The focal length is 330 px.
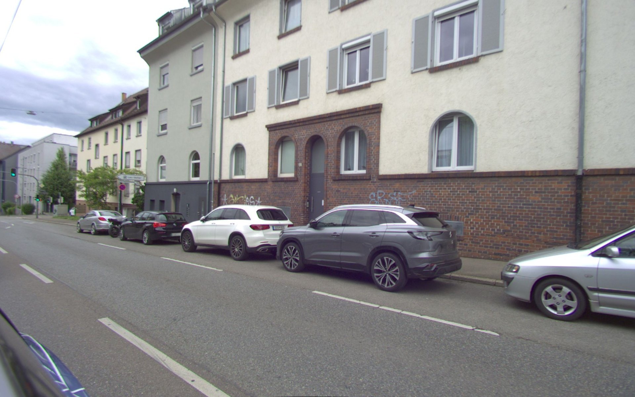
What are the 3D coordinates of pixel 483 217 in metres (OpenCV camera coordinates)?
(4.68, 0.53, 9.04)

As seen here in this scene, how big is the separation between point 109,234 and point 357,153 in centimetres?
1341

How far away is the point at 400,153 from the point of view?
425 inches

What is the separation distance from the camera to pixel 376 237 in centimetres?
633

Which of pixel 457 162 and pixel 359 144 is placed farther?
pixel 359 144

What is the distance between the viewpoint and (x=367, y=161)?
484 inches

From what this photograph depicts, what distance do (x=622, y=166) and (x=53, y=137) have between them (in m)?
80.2

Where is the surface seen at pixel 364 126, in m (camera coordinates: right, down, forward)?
(1.84, -2.41, 11.60)

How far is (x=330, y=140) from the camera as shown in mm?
12730

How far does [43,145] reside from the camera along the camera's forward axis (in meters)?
60.4

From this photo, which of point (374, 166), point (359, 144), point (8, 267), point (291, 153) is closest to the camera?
point (8, 267)

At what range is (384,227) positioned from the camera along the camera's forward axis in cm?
647

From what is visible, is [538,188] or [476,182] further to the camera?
[476,182]

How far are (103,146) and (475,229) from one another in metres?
43.0

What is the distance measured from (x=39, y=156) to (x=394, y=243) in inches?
3084

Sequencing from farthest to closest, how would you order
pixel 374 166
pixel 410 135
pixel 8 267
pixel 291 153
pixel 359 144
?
1. pixel 291 153
2. pixel 359 144
3. pixel 374 166
4. pixel 410 135
5. pixel 8 267

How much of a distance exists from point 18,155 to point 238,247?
97399 millimetres

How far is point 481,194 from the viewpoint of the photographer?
912cm

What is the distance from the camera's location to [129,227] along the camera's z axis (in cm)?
1470

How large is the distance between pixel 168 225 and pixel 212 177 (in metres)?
5.01

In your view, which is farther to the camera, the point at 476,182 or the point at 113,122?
the point at 113,122

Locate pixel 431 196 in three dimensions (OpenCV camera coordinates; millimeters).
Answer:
(3599, -41, 9967)

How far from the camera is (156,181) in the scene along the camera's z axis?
22.9m
